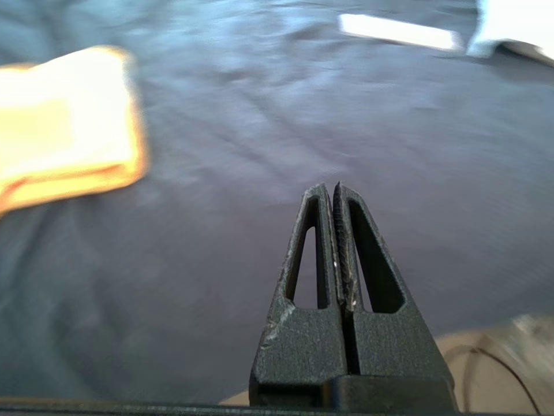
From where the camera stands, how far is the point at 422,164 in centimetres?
40.5

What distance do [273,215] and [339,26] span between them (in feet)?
1.374

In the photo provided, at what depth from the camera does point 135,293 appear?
0.289 meters

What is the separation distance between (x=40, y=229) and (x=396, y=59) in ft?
1.656

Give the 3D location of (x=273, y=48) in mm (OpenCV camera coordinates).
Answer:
(-5, -227, 532)

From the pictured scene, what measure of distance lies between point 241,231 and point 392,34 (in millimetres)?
469

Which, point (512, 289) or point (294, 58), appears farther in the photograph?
point (294, 58)

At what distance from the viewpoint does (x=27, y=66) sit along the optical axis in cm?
43.9

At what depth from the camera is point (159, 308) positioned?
28.5 centimetres

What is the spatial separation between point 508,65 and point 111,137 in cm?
57.2

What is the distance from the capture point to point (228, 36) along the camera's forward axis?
0.544 m

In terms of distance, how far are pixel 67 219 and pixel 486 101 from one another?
0.513 meters

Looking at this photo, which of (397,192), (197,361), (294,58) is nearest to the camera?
(197,361)

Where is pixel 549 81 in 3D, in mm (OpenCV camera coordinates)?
(402, -187, 523)

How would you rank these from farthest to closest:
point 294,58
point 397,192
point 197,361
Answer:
point 294,58
point 397,192
point 197,361

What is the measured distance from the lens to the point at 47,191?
31.6cm

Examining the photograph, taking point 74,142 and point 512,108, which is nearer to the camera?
point 74,142

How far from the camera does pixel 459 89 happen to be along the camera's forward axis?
0.506 meters

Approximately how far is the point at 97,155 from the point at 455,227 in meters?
0.336

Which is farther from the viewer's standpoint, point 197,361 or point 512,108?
point 512,108

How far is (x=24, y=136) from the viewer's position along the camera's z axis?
0.320 meters

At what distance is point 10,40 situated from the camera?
472 mm

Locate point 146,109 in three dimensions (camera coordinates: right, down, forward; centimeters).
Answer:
(-14.0, -10.6, 40.9)
